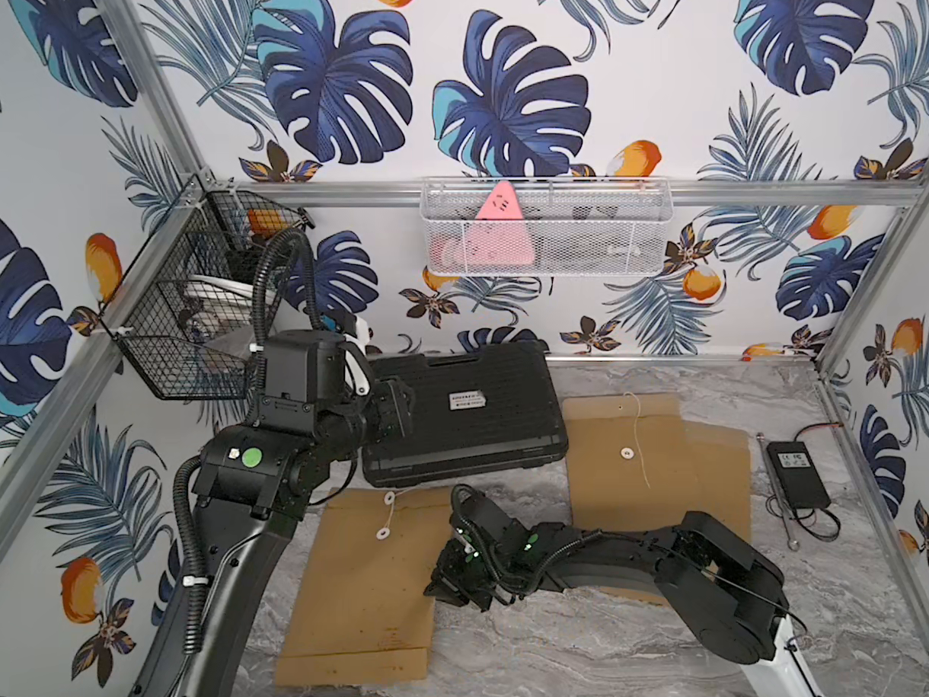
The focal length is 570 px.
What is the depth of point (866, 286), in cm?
108.9
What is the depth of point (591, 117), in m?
0.873
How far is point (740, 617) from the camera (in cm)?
53.1
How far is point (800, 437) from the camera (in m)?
1.101
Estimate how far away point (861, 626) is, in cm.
88.0
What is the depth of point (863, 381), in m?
1.148
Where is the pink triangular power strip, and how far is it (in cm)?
(498, 235), 93.0 cm
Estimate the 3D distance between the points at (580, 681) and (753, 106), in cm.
89.8
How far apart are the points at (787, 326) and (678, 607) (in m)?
0.897
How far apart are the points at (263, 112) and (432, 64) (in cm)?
27.5
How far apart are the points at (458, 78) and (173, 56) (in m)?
0.404
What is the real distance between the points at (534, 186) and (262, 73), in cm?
43.1
